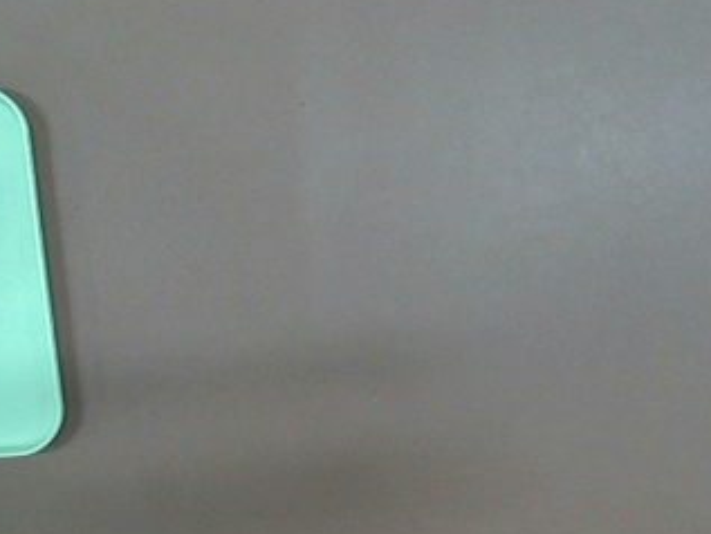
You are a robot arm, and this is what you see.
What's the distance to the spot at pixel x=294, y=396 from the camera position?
approx. 64.0 centimeters
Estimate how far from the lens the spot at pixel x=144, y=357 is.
approx. 65.1 centimeters
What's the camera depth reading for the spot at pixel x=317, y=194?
approx. 63.1 centimeters
